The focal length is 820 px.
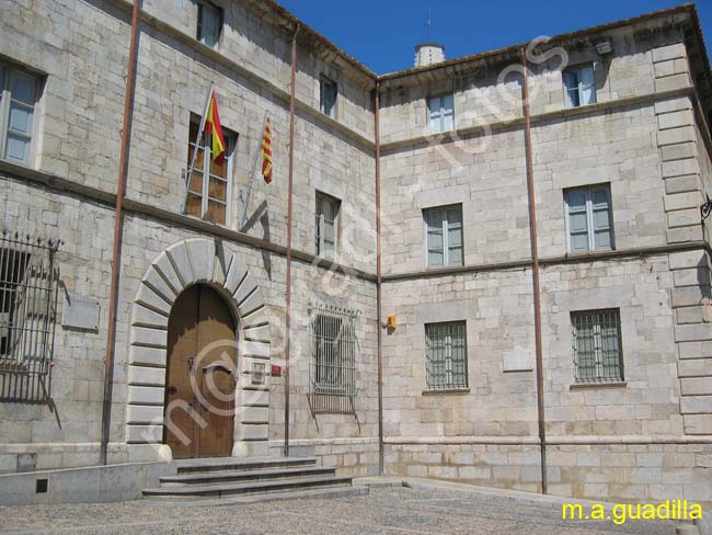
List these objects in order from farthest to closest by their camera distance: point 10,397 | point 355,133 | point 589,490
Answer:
1. point 355,133
2. point 589,490
3. point 10,397

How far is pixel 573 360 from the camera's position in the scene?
559 inches

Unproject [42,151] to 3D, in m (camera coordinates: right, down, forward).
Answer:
(-3.95, -1.46, 10.29)

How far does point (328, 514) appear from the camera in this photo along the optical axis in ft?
30.0

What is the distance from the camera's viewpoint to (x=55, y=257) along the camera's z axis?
10.2 meters

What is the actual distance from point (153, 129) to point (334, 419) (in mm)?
6028

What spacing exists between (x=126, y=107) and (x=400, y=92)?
23.1 ft

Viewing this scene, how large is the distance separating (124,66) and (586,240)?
8350 millimetres

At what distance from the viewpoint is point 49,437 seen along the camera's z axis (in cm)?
979

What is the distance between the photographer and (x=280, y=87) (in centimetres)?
1455

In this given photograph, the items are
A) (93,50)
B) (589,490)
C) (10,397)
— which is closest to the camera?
(10,397)

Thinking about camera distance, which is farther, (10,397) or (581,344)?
(581,344)

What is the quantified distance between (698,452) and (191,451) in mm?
7879

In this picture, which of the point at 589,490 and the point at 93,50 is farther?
the point at 589,490

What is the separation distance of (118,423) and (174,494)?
1.37 meters

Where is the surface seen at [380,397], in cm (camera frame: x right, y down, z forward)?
(48, 252, 1584)

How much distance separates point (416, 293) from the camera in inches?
626

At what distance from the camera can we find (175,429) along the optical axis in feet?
38.7

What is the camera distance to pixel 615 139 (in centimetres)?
1459

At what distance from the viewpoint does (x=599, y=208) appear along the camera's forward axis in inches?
576

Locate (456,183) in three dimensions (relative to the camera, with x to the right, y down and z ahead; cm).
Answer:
(196, -164, 1596)

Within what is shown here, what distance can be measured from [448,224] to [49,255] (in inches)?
322

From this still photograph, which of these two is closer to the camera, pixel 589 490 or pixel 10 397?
pixel 10 397
